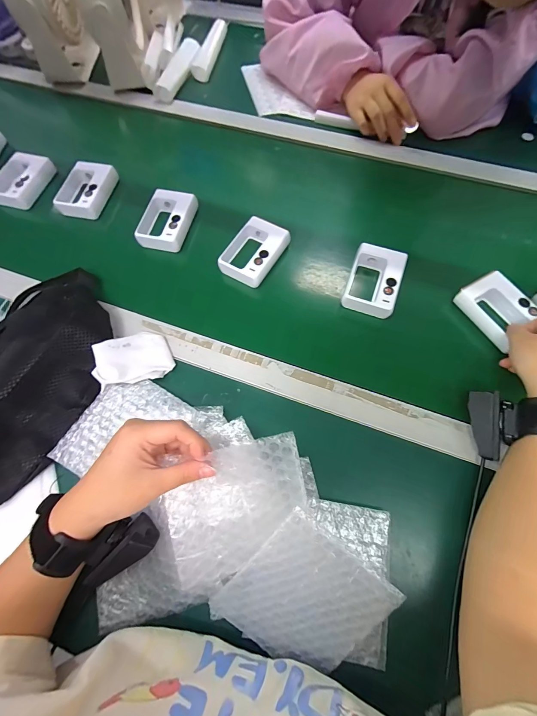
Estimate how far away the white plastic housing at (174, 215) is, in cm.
46.1
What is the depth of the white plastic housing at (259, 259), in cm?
43.5
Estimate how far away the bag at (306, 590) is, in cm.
26.0
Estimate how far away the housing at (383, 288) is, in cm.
40.7
